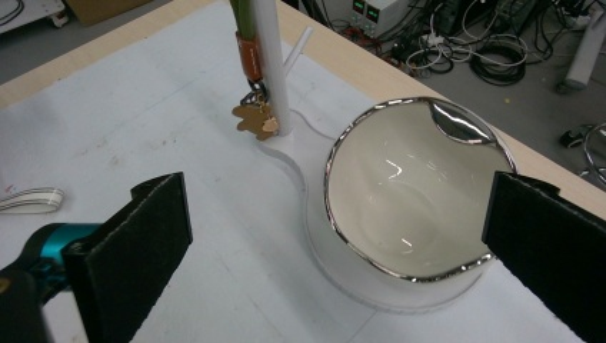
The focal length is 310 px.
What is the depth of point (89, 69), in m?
0.421
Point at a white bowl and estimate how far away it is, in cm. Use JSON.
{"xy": [418, 156], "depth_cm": 24.9}
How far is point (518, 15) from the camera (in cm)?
128.5
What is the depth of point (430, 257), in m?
0.233
